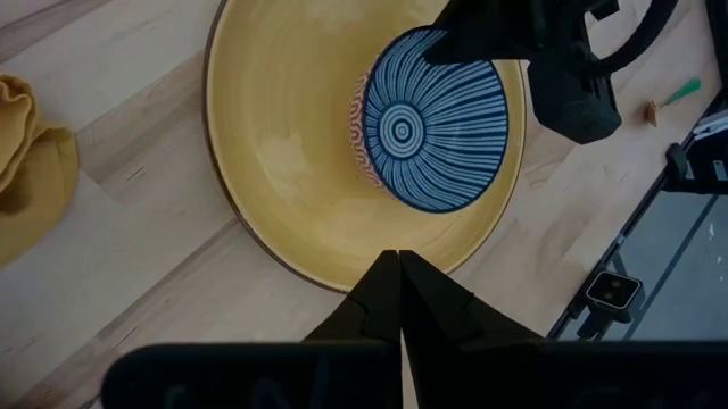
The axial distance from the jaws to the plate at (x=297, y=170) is 6 inches.
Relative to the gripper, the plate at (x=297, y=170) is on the left.
